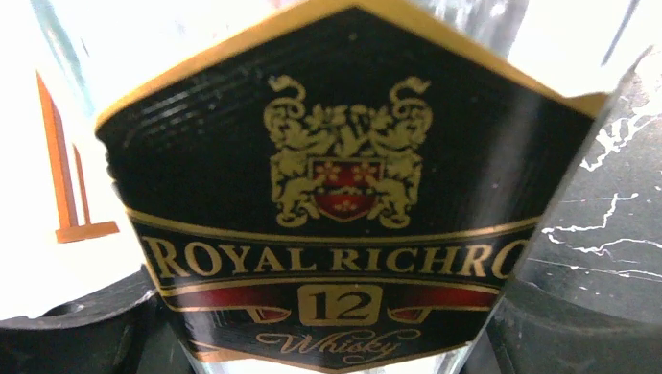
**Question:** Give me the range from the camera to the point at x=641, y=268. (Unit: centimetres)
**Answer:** 21.1 centimetres

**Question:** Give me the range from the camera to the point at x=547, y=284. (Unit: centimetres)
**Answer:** 26.6 centimetres

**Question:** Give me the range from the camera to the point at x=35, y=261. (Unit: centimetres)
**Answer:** 51.4 centimetres

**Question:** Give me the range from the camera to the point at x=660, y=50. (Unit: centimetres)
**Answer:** 18.8 centimetres

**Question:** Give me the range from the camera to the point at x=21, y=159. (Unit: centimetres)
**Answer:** 51.1 centimetres

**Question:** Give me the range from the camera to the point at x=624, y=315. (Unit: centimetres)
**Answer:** 22.3 centimetres

